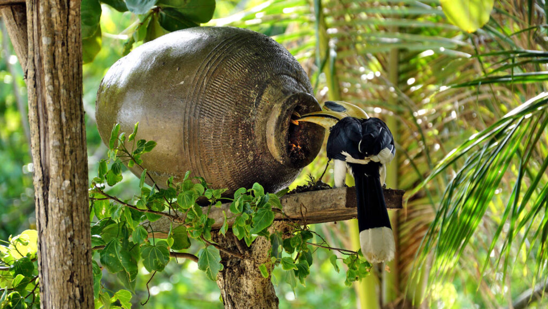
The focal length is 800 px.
If I'm looking through this camera, how far away is the wooden plank (meters)? Answer: 2.78 metres.
What's the depth to the clay pot (meters)? Answer: 2.76 metres.
How far from the camera would you say the black and white hornbill at pixel x=365, y=168 is (meters)? Answer: 2.72 metres.
How far into the scene is the spot at x=116, y=251, counting from the camera (meters)? Answer: 2.66 metres.
What is the distance between the camera and the spot at x=48, y=175 (meters)? Answer: 2.49 metres.
Please determine how far apart the black and white hornbill at pixel x=365, y=168 and the clay pot at pixel x=213, y=108 are. Answer in meters. Answer: 0.56 metres.
